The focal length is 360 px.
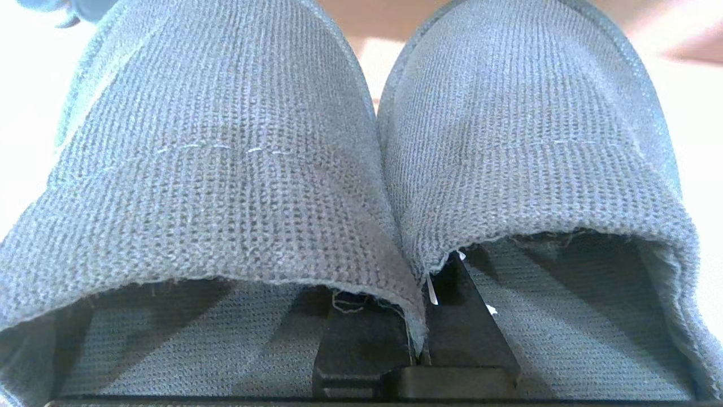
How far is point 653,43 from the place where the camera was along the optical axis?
456 mm
